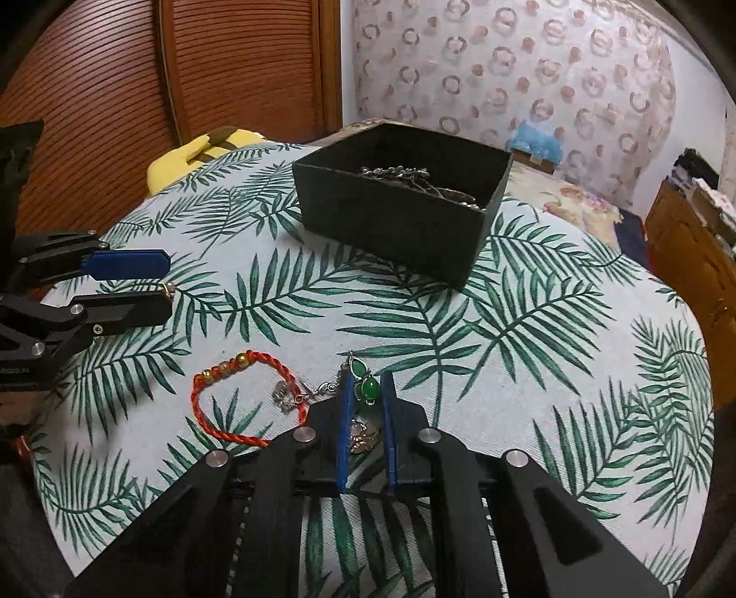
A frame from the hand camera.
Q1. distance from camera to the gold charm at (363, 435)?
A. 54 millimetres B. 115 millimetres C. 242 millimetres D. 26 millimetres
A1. B. 115 millimetres

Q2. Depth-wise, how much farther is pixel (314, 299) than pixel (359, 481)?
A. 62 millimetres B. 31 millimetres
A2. A. 62 millimetres

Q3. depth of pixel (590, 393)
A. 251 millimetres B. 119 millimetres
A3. B. 119 millimetres

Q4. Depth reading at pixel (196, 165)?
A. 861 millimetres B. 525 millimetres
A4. B. 525 millimetres

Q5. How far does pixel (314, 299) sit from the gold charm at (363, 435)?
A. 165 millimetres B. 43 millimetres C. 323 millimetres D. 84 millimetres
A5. D. 84 millimetres

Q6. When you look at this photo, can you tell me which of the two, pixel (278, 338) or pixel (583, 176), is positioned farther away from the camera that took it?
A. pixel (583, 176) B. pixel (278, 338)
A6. A. pixel (583, 176)

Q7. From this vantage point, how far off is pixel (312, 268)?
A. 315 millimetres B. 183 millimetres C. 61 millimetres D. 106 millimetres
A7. B. 183 millimetres

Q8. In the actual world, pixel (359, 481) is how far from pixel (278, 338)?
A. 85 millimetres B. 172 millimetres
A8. A. 85 millimetres

